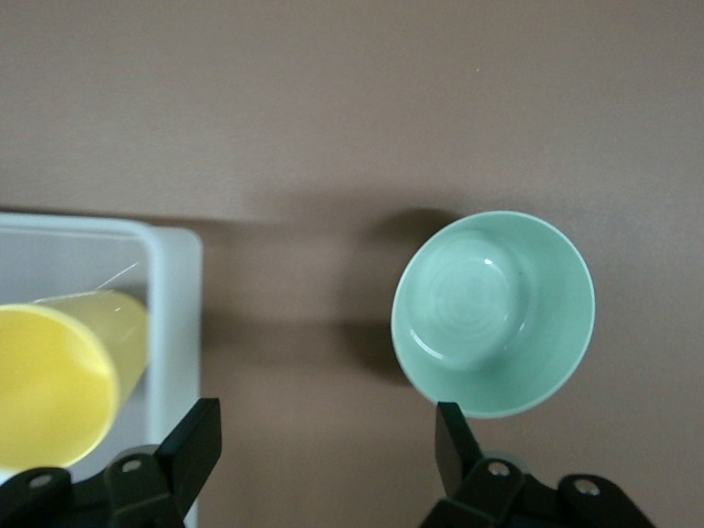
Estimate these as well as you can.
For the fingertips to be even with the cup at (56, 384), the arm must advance 76 mm.
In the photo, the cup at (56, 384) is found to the left of the gripper.
